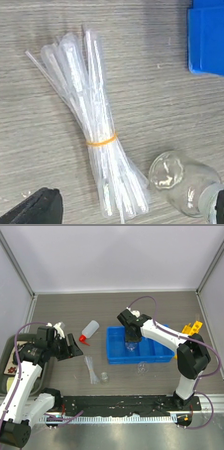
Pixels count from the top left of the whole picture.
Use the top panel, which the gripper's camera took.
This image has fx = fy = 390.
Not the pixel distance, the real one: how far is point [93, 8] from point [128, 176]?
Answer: Approximately 130 millimetres.
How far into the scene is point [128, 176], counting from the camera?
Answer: Approximately 305 millimetres.
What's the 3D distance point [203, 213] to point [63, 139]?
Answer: Approximately 125 millimetres.
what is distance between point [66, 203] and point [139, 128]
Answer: Approximately 88 millimetres.
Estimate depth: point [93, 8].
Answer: Approximately 300 millimetres.
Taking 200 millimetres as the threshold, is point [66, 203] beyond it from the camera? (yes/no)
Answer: Yes.
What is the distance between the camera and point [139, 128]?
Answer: Approximately 339 millimetres.
